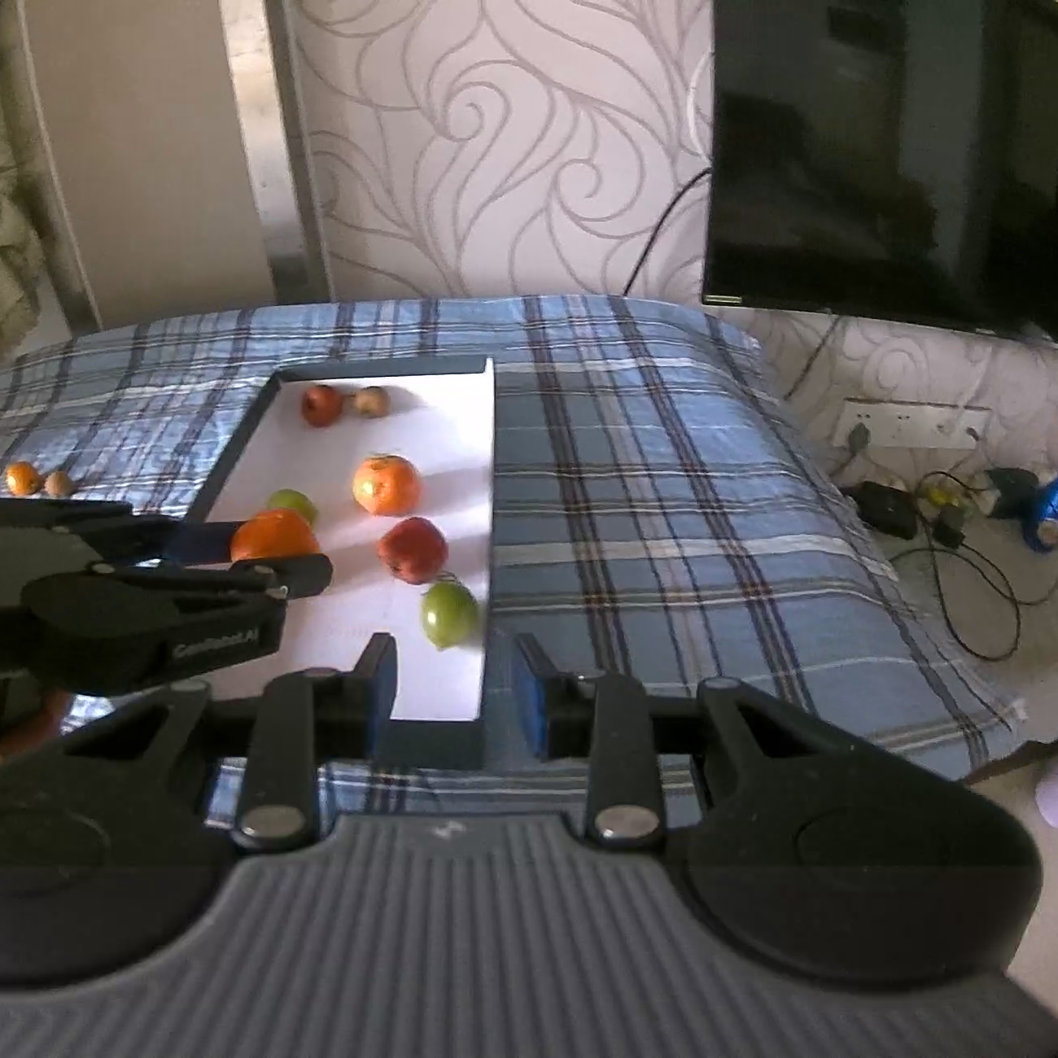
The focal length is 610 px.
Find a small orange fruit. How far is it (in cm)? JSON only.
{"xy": [385, 487], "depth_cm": 35.3}
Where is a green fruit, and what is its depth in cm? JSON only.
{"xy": [448, 615], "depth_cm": 28.1}
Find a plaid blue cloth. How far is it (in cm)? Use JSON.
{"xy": [670, 538], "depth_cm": 34.0}
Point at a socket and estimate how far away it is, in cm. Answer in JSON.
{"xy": [900, 424], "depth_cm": 78.1}
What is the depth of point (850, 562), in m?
0.31
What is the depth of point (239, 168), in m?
0.59
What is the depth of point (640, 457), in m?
0.40
